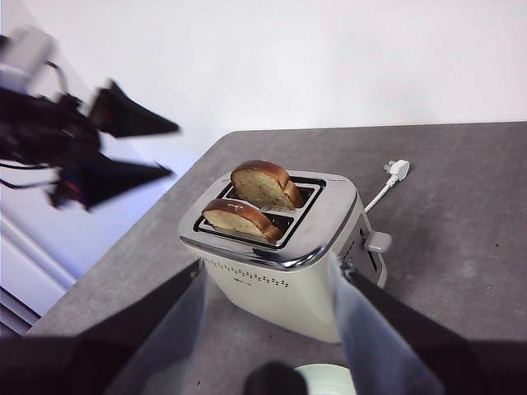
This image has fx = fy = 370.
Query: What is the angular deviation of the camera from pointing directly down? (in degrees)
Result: 56 degrees
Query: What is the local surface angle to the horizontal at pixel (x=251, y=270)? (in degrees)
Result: 90 degrees
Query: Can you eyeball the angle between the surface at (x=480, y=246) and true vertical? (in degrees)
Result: 90 degrees
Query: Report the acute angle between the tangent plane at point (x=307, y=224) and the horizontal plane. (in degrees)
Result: 2 degrees
